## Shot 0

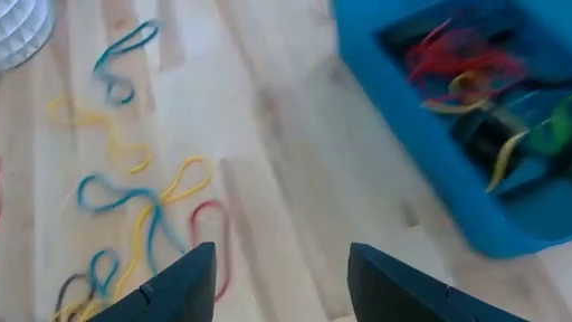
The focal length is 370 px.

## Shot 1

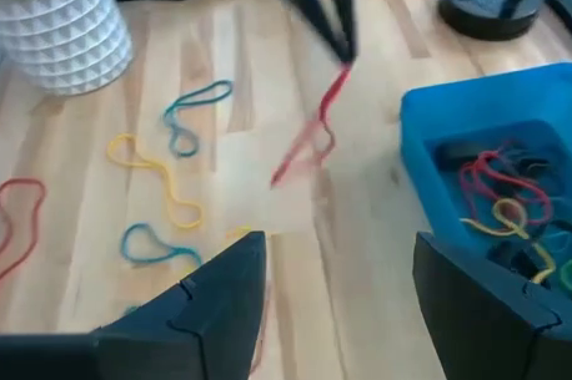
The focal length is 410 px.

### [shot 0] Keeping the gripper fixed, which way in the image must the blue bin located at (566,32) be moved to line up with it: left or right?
left

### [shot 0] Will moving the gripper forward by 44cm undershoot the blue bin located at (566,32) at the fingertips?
no

